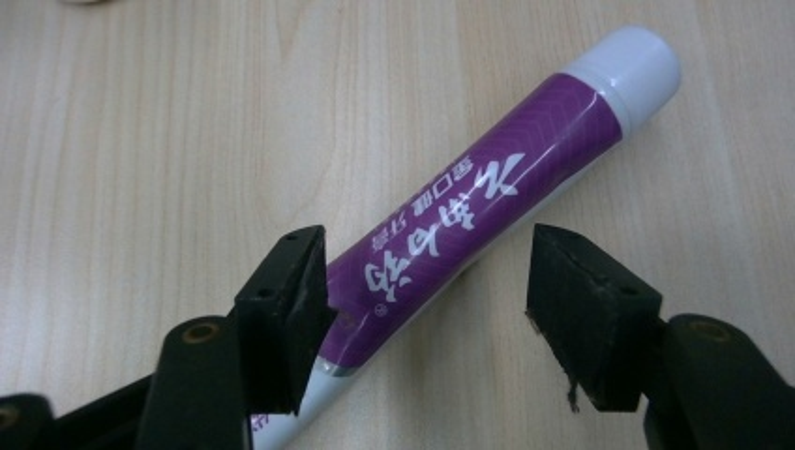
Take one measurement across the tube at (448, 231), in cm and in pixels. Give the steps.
True span ≈ 2.4 cm
Edge pixels: (416, 196), (473, 259)
Span in the image = sqrt((473 - 416)^2 + (259 - 196)^2) = 85 px
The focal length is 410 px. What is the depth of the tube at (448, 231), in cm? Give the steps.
Distance = focal length * true span / span in the image = 410 * 2.4 / 85 = 11.6 cm
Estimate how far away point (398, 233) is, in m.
0.114
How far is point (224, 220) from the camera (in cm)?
15.4
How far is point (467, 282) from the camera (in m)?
0.135
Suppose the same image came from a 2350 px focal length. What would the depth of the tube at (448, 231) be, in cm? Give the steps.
Distance = focal length * true span / span in the image = 2350 * 2.4 / 85 = 66.4 cm
